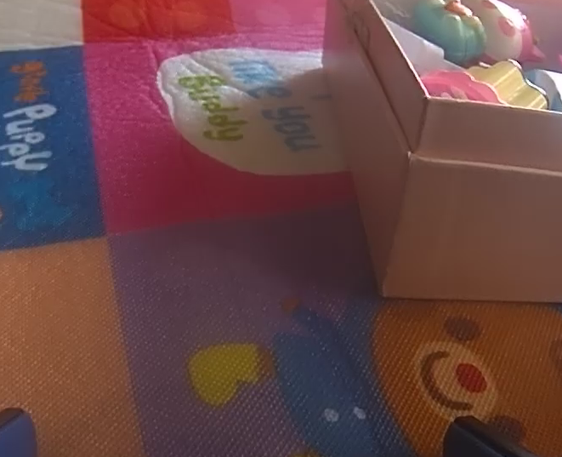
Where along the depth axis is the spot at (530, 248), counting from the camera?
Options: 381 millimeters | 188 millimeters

188 millimeters

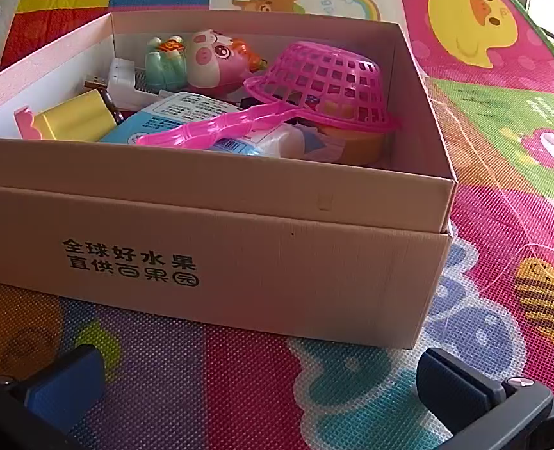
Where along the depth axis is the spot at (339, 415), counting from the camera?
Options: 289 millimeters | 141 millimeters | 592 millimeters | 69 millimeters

141 millimeters

